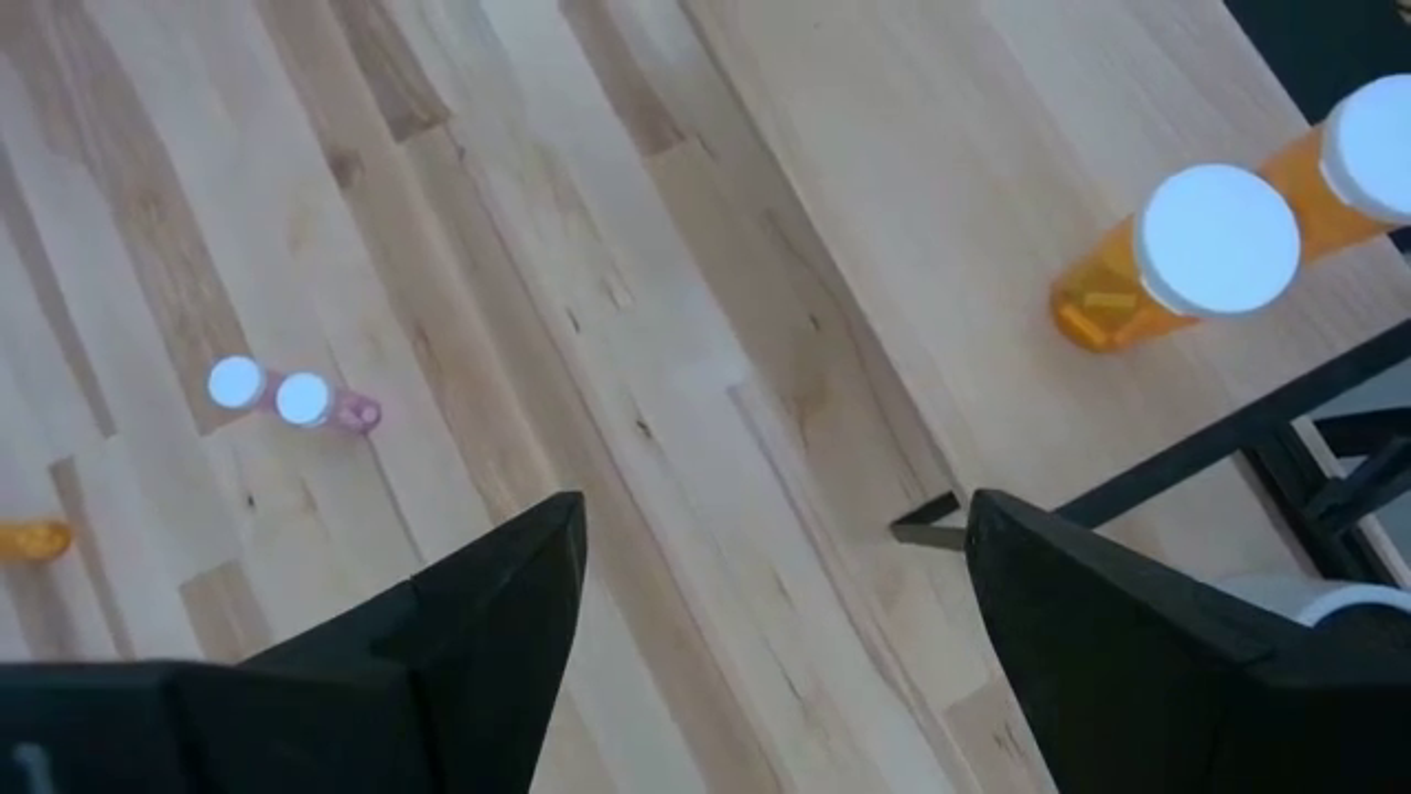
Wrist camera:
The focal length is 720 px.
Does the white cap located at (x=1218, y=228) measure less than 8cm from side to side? Yes.
